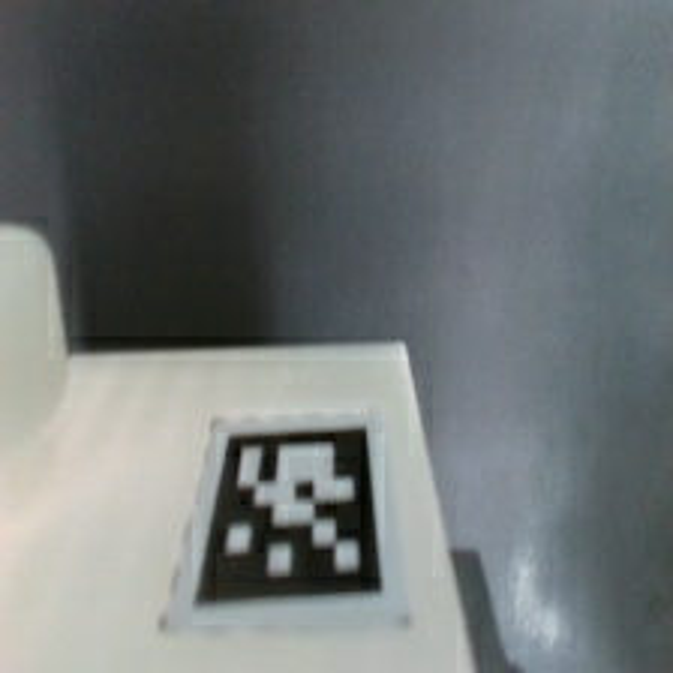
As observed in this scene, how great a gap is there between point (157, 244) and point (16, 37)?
3.8cm

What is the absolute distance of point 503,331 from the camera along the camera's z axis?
0.408ft

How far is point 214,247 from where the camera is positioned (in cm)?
11.5

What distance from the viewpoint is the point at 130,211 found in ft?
0.367

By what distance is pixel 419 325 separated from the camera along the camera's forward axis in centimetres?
12.2

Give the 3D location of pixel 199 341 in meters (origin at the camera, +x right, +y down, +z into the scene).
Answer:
(-0.036, 0.001, 0.120)

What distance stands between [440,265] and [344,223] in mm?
25

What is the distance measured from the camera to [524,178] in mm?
117

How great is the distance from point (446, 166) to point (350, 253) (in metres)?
0.026

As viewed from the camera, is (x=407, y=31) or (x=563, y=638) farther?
(x=563, y=638)

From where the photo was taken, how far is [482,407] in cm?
12.8

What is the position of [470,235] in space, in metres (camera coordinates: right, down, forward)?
(0.032, -0.013, 0.118)

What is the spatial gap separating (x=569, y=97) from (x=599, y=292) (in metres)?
0.030

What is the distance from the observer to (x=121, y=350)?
0.119 meters

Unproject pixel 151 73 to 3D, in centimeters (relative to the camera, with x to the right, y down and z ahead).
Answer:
(-4.2, -3.2, 10.6)

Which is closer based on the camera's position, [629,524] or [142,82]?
[142,82]

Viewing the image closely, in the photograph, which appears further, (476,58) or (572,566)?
(572,566)

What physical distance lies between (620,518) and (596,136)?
0.210 ft

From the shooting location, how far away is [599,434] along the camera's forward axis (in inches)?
5.20

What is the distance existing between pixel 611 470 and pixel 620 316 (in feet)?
0.085

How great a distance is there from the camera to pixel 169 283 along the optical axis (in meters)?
0.116
